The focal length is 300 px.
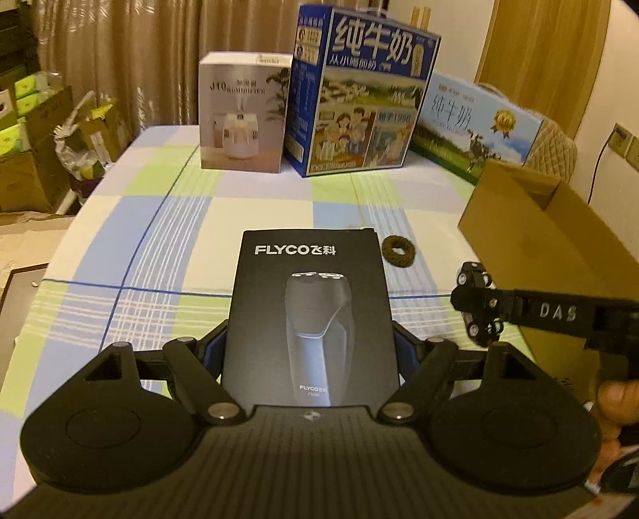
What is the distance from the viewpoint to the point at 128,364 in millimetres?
72

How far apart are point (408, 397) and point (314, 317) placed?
0.231 feet

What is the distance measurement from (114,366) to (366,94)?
461mm

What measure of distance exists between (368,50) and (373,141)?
0.166m

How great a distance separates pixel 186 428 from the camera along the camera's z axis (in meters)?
0.051

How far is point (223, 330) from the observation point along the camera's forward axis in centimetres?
12.7

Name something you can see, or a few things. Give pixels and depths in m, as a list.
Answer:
- black shaver box (309, 319): 0.131 m

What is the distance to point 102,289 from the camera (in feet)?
0.876

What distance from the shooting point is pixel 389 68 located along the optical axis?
390 mm

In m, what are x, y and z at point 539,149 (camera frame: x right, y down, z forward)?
(0.655, -0.299, 0.635)

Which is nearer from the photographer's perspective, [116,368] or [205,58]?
[116,368]

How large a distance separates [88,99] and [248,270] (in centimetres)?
111.7

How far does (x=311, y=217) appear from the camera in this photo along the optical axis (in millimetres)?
404

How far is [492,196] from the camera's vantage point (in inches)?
13.92

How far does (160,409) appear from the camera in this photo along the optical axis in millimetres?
55

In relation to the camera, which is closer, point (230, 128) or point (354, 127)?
point (230, 128)

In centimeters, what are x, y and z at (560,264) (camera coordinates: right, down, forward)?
(26.8, 1.2, 23.8)

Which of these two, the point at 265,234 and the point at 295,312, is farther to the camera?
the point at 265,234
